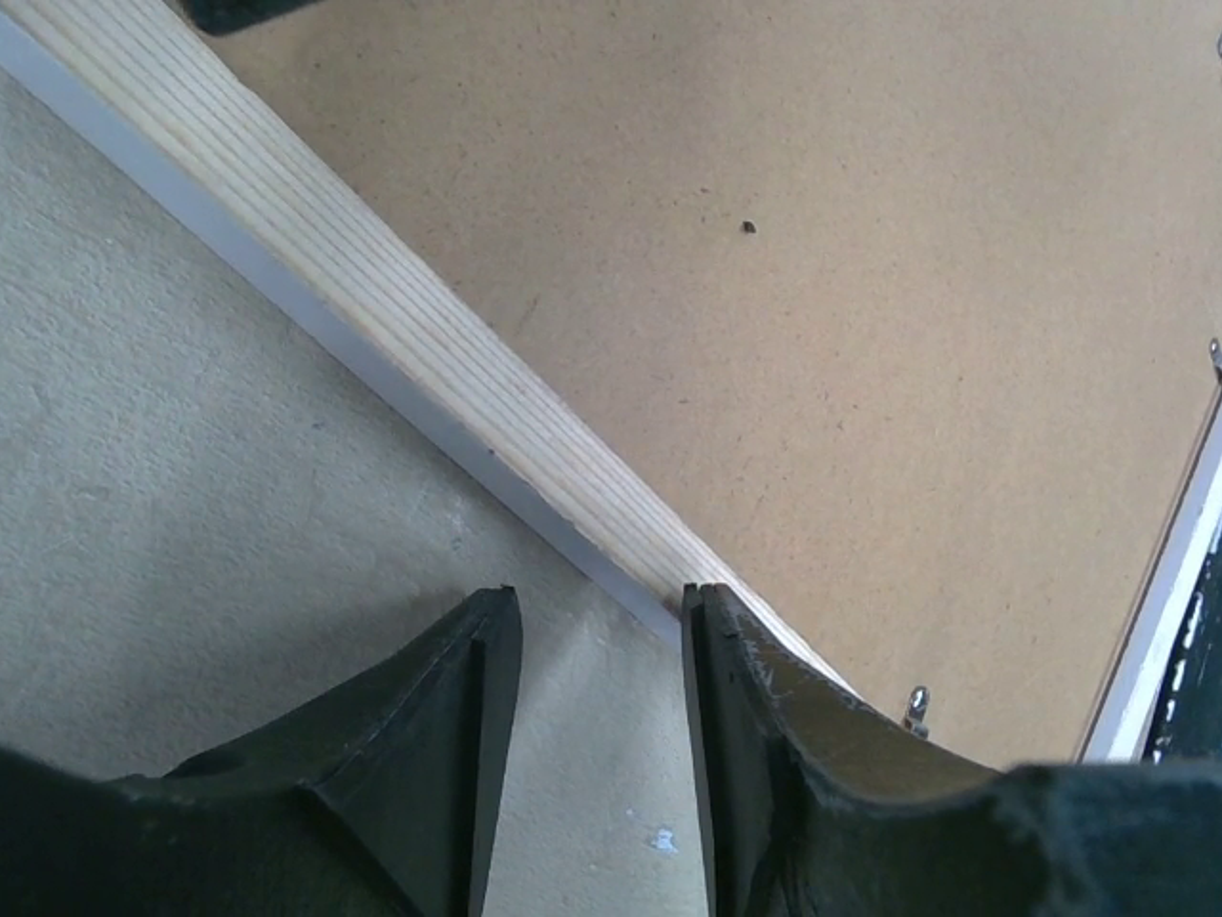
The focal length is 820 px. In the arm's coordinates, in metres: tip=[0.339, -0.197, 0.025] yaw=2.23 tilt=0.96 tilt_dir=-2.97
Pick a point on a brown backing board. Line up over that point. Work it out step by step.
Brown backing board: at (894, 383)
Where the gripper would land: (567, 593)
Error right in the image ≈ 0.088 m
Error up in the image ≈ 0.045 m
Image right, in the arm's axes = (cos(yaw), sin(yaw)) = (cos(2.23), sin(2.23)) = (-0.612, 0.790)
Image up, in the arm's axes = (-sin(yaw), cos(yaw)) = (-0.790, -0.612)
Move = error right × image right + error up × image up = 0.088 × (-0.612, 0.790) + 0.045 × (-0.790, -0.612) = (-0.089, 0.042) m
New position = tip + move = (0.339, -0.197) + (-0.089, 0.042) = (0.250, -0.155) m
Distance to move = √((-0.089)² + 0.042²) = 0.098 m
Already lined up (within 0.02 m)? 0.098 ≥ 0.02, so no
